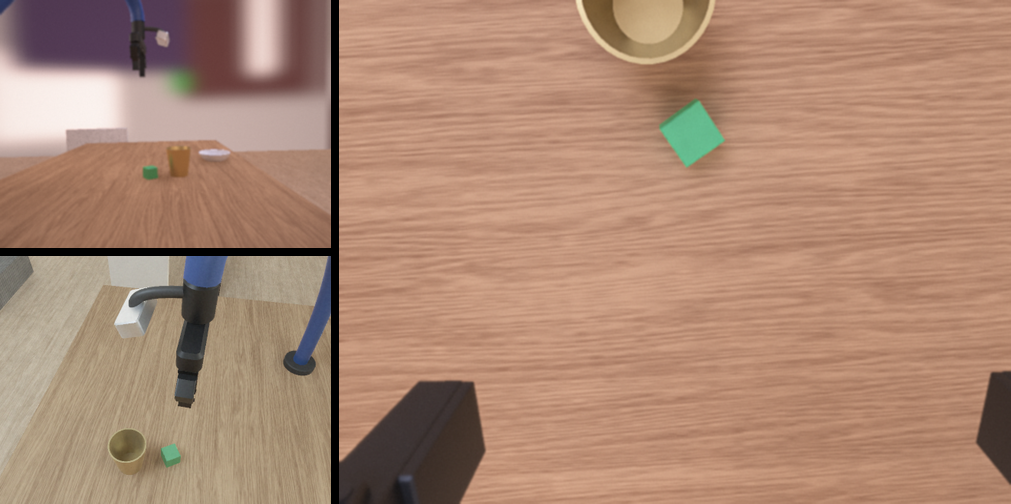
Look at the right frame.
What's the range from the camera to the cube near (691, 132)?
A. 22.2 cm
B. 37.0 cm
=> B
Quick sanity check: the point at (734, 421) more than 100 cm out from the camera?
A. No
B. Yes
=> A
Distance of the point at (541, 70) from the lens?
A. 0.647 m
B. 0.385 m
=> B
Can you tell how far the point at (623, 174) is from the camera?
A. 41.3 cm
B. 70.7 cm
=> A
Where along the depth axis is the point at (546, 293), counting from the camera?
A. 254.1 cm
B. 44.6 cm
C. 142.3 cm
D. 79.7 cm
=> B
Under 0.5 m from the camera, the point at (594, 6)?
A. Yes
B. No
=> A
